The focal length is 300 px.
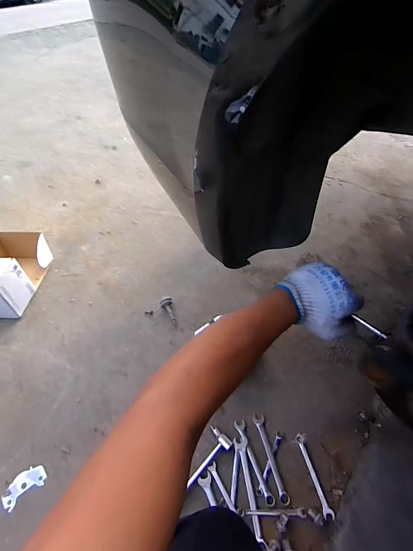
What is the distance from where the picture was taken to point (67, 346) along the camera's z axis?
1.042 m

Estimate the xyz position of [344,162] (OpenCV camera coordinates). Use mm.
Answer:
(871, -708, 1887)

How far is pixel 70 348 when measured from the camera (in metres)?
1.041

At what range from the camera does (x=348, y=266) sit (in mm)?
1226

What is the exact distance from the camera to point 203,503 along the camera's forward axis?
724 millimetres

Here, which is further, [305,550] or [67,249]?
[67,249]

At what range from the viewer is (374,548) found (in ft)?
1.998

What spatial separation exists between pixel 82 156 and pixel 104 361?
152.0cm

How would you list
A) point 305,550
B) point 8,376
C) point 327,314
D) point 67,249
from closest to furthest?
point 327,314, point 305,550, point 8,376, point 67,249

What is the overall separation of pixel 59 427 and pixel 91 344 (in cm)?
27.6

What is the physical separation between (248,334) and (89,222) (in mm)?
1370

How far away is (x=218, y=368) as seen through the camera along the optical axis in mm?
318

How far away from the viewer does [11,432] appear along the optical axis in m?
0.855

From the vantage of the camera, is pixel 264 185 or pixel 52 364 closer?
pixel 264 185

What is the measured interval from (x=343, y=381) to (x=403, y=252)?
72.6cm

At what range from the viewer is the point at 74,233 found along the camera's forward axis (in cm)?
146.2

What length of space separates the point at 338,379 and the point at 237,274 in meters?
0.505

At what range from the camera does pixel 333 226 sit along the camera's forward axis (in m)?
1.436

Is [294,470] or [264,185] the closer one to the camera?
[264,185]

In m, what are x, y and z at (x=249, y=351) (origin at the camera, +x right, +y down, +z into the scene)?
(0.051, 0.090, 0.357)

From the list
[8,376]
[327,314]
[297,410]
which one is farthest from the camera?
[8,376]

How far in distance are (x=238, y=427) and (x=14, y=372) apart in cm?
72.7

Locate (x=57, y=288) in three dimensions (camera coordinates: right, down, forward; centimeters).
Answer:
(-59.2, 5.0, 119.4)
